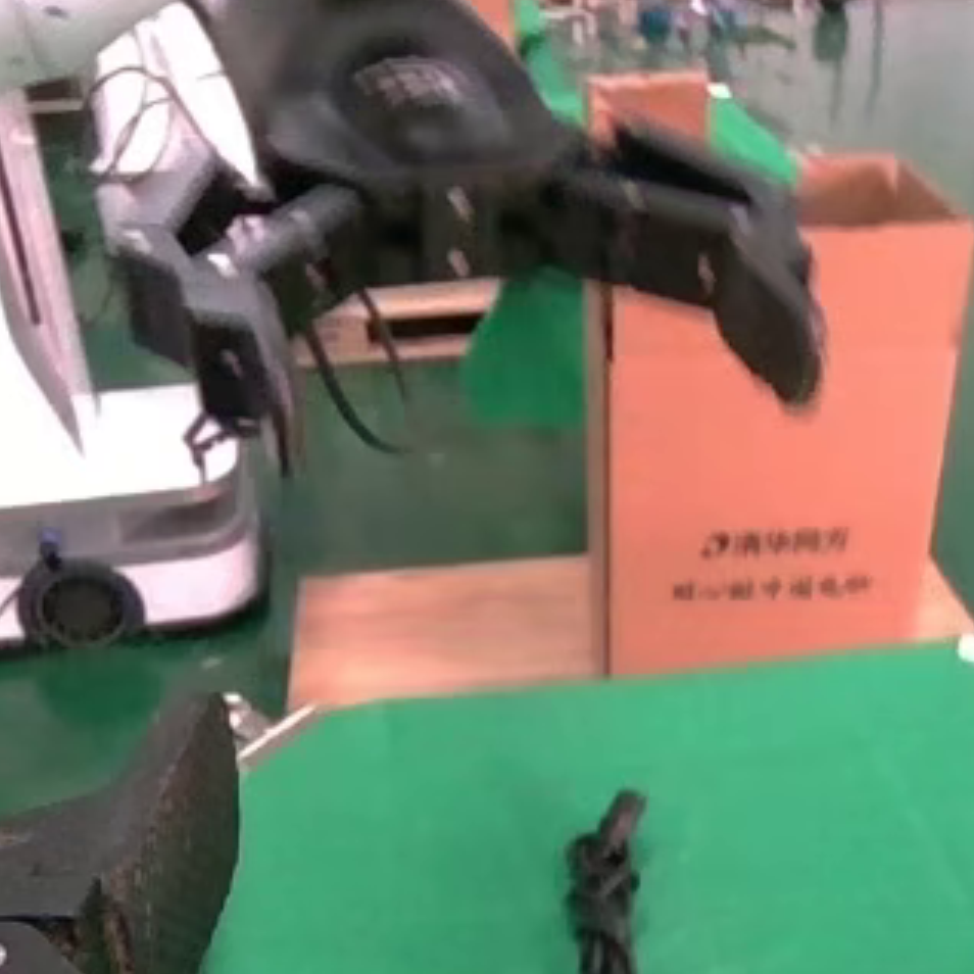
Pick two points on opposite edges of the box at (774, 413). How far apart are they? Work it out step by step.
Physical size ≈ 42.1 cm
Endpoints: (596, 416), (949, 411)
Size in the image = √((949 - 596)² + (416 - 411)²) = 353 px
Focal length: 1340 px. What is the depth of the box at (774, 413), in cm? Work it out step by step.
Distance from the camera = focal length · physical size / size in the image = 1340 · 42.1 / 353 = 159.8 cm
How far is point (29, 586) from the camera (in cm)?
224.2
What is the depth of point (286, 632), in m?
2.415
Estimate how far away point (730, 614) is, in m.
1.726
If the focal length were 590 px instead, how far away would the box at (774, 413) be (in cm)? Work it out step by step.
Distance from the camera = focal length · physical size / size in the image = 590 · 42.1 / 353 = 70.4 cm
